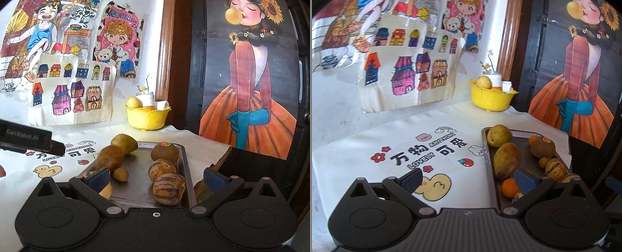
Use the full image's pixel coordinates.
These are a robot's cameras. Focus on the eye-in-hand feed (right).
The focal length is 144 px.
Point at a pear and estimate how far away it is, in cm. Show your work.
Pixel: (499, 135)
Edge pixels: (487, 141), (509, 129)
Span in the image = √((509 - 487)² + (141 - 129)²) = 25 px
Physical span ≈ 6.1 cm
Distance from the camera = focal length · physical span / span in the image = 144 · 6.1 / 25 = 35.1 cm
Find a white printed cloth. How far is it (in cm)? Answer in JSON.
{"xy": [409, 147], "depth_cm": 29.0}
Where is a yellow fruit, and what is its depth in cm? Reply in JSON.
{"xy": [483, 81], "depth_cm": 49.2}
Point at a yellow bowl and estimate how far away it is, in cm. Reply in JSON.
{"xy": [491, 98], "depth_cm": 52.0}
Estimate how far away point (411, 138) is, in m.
0.322
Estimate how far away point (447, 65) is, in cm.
46.8
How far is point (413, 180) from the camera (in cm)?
11.1
